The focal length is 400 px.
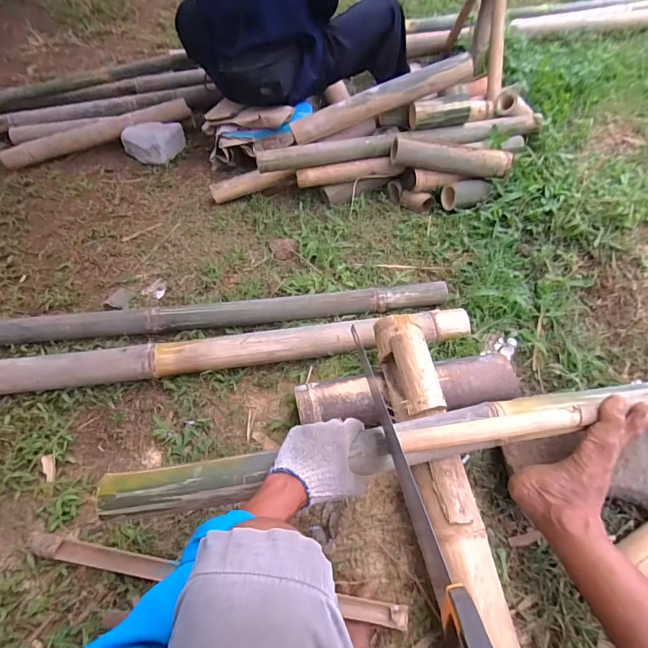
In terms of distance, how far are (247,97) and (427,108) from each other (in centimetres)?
57.8

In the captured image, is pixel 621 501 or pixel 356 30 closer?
pixel 621 501

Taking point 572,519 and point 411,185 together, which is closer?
point 572,519

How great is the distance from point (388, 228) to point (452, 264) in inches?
8.83

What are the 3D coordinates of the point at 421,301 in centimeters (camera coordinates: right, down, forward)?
(24.1, -5.7, 100.4)

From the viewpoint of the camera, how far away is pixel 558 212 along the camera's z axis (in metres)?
1.10

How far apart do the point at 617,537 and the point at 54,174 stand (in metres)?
1.94

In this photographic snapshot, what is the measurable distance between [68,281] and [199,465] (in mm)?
842

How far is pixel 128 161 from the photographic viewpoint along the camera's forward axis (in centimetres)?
154.0

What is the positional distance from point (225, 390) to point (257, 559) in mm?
664

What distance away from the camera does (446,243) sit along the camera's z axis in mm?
1165

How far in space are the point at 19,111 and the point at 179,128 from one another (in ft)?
2.62

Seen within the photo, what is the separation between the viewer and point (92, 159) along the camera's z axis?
1561 mm

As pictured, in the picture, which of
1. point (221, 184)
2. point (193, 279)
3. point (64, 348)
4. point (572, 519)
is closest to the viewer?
point (572, 519)

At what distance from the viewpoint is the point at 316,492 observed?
1.720ft

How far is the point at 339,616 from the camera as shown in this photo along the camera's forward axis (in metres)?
0.28

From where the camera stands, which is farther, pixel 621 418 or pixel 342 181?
pixel 342 181

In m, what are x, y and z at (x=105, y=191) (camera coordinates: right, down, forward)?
(-0.771, -0.468, 1.429)

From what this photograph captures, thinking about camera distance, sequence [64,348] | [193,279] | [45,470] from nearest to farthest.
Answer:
1. [45,470]
2. [64,348]
3. [193,279]

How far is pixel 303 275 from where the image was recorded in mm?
1085

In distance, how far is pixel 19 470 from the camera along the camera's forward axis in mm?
816

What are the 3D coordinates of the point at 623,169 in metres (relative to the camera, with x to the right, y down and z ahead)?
(0.879, -0.453, 1.187)

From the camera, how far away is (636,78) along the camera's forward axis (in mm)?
1512
